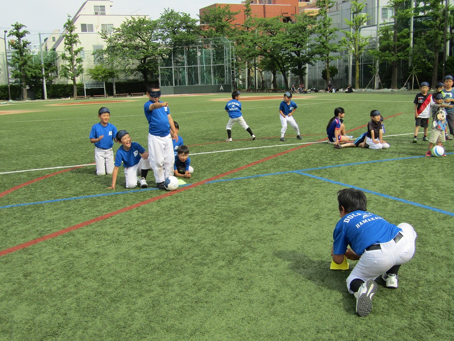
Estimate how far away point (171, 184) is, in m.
7.50
